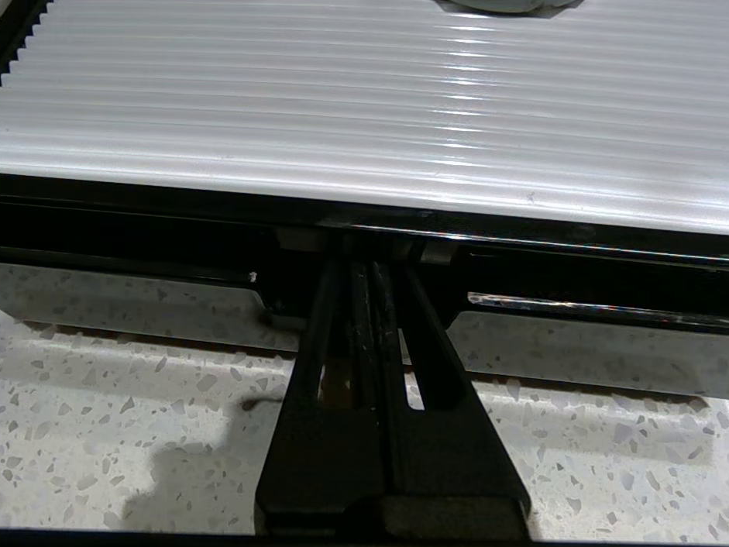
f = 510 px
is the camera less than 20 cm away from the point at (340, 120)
Yes.
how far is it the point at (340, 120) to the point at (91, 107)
6.0 cm.
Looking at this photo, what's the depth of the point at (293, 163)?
10.9 cm.
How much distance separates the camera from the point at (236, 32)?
12.9 cm.
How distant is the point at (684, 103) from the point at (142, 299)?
13.7 cm.
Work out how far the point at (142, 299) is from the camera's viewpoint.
12.4 cm.
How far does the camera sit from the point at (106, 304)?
12.9 cm.
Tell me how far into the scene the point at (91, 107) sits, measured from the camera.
11.6 cm.
